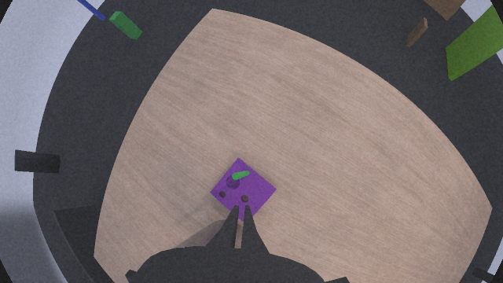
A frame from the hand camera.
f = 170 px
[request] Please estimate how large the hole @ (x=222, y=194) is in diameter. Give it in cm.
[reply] 1.1
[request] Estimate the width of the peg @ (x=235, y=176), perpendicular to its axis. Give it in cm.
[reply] 0.7
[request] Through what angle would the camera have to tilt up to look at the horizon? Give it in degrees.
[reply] 79
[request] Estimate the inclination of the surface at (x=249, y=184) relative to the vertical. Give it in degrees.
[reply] 90
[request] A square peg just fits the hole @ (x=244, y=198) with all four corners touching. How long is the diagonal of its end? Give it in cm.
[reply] 1.2
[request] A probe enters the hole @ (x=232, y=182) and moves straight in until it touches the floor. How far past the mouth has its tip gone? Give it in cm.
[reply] 0.8
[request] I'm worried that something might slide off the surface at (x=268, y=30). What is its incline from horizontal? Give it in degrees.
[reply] 0
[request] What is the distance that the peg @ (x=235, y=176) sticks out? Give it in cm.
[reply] 7.0
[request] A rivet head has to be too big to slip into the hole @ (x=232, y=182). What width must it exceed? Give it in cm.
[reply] 2.1
